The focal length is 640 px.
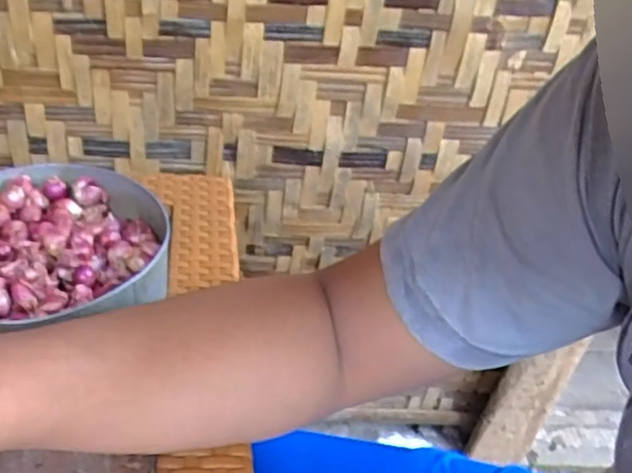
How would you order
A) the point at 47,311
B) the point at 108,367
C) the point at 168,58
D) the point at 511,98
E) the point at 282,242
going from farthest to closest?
the point at 282,242, the point at 511,98, the point at 168,58, the point at 47,311, the point at 108,367

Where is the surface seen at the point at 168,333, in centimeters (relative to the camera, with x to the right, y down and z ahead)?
(-8.2, 5.4, 34.5)

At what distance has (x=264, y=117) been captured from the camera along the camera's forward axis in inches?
30.50

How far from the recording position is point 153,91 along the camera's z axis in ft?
2.422

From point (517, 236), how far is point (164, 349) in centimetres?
19.1

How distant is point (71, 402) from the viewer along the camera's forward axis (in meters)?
0.291

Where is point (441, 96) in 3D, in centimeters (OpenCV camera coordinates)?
(14.7, -16.8, 79.2)

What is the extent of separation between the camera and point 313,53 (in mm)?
743

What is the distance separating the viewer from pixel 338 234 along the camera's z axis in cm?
89.6

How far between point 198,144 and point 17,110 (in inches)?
8.80

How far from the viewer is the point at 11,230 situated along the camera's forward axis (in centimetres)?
49.1

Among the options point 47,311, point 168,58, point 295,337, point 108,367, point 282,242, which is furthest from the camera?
point 282,242

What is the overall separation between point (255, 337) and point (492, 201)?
0.489 ft

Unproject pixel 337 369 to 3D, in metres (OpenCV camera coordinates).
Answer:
(0.012, 0.083, 0.406)

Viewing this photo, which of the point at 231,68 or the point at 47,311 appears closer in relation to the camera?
the point at 47,311

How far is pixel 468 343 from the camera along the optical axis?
1.228 feet

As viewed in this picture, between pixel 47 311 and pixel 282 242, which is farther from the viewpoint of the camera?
pixel 282 242

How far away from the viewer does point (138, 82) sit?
2.399 ft

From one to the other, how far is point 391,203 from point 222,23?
1.074 feet

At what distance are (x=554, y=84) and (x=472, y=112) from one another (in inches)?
19.06

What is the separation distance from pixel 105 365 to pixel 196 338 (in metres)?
0.057

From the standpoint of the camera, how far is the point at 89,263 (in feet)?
1.579

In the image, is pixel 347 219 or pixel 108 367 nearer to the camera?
pixel 108 367
